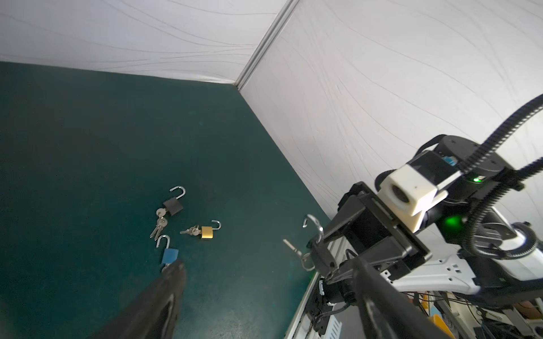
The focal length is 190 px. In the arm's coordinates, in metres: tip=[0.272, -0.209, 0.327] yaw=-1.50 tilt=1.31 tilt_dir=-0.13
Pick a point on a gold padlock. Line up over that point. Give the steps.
Gold padlock: pixel (207, 232)
Spot straight below the gripper: (132, 333)
Gap right in the picture ≈ 0.075 m
Gap up in the picture ≈ 0.160 m
Picture right, in the arm's axes = (cos(yaw), sin(yaw)) = (cos(-1.50), sin(-1.50)) = (0.071, -0.997)
Picture up, in the arm's axes = (-sin(yaw), cos(yaw)) = (0.997, 0.071)
Move = gap right × picture right + gap up × picture up = 0.075 × (0.071, -0.997) + 0.160 × (0.997, 0.071) = (0.165, -0.063) m
New position = tip + move = (0.272, -0.209) + (0.165, -0.063) = (0.437, -0.272) m
Distance to move = √(0.165² + (-0.063)²) = 0.177 m
Already lined up (within 0.02 m)? 0.177 ≥ 0.02, so no
